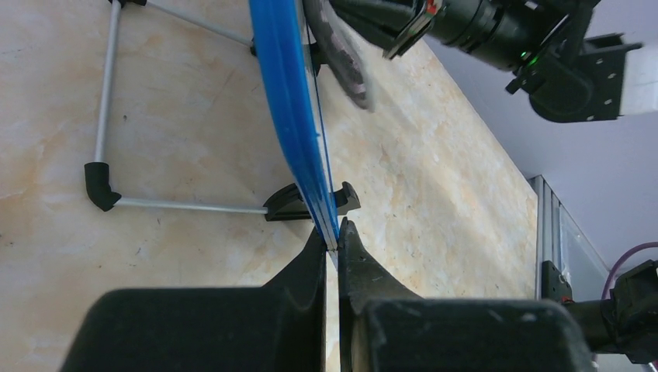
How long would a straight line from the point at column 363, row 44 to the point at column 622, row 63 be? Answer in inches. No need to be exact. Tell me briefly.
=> Straight line: 10 in.
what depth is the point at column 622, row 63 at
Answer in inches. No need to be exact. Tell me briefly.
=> Somewhere near 10 in.
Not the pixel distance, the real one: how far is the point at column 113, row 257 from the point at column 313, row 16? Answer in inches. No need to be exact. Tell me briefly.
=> It's about 8 in.
